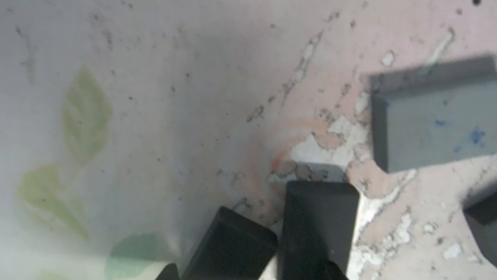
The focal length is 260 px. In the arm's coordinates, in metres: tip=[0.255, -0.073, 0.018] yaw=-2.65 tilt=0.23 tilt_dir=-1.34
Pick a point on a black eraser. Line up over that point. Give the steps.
Black eraser: at (236, 250)
Going straight down, the gripper lands at: (249, 267)
Offset right in the picture ≈ -0.005 m
Offset up in the picture ≈ 0.008 m
Picture right, in the arm's axes = (cos(yaw), sin(yaw)) = (cos(-2.65), sin(-2.65)) = (-0.882, -0.472)
Picture up, in the arm's axes = (-sin(yaw), cos(yaw)) = (0.472, -0.882)
Move = offset right × picture right + offset up × picture up = -0.005 × (-0.882, -0.472) + 0.008 × (0.472, -0.882) = (0.008, -0.005) m
New position = tip + move = (0.255, -0.073) + (0.008, -0.005) = (0.263, -0.078) m
Distance to move = √(0.008² + (-0.005)²) = 0.009 m
Lined up to begin with (within 0.02 m)? 0.009 < 0.02, so yes
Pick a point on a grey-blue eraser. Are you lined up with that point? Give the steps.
Grey-blue eraser: at (453, 120)
Going straight down, the gripper lands at: (249, 267)
Offset right in the picture ≈ 0.064 m
Offset up in the picture ≈ 0.052 m
Picture right, in the arm's axes = (cos(yaw), sin(yaw)) = (cos(-2.65), sin(-2.65)) = (-0.882, -0.472)
Picture up, in the arm's axes = (-sin(yaw), cos(yaw)) = (0.472, -0.882)
Move = offset right × picture right + offset up × picture up = 0.064 × (-0.882, -0.472) + 0.052 × (0.472, -0.882) = (-0.032, -0.076) m
New position = tip + move = (0.255, -0.073) + (-0.032, -0.076) = (0.223, -0.149) m
Distance to move = √((-0.032)² + (-0.076)²) = 0.082 m
Lined up (within 0.02 m)? 0.082 ≥ 0.02, so no
